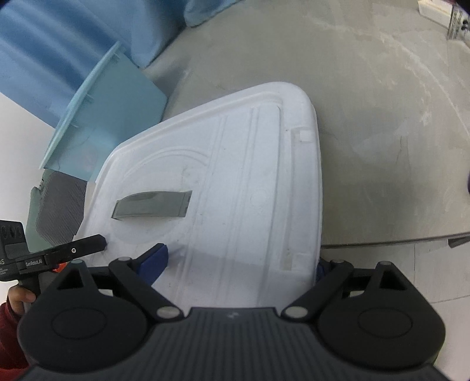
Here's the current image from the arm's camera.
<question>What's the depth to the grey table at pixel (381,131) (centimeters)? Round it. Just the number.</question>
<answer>16</answer>
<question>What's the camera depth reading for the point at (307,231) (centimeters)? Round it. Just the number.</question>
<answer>10</answer>
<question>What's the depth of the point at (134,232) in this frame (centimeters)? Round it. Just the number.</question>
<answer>18</answer>
